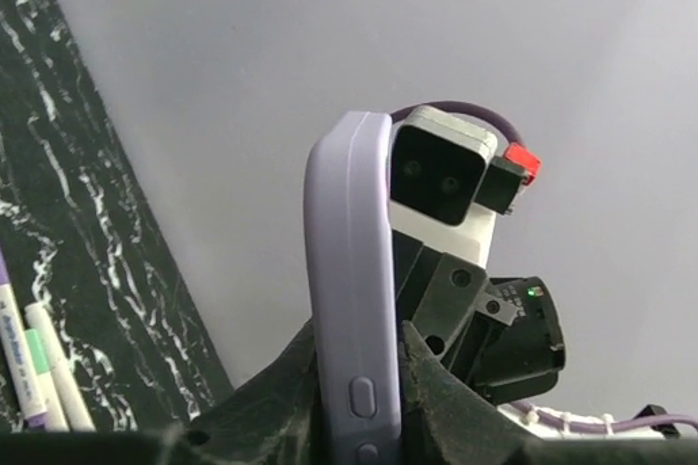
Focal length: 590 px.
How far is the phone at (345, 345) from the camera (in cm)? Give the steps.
True size ≈ 1.2 cm
Opposite edges: (315, 346), (397, 344)
Apparent size = √((397 - 315)² + (346 - 344)²) = 82 px
Depth = focal length · true size / apparent size = 590 · 1.2 / 82 = 8.6 cm
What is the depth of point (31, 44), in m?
0.519
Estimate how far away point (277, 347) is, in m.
0.739
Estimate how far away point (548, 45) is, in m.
0.644
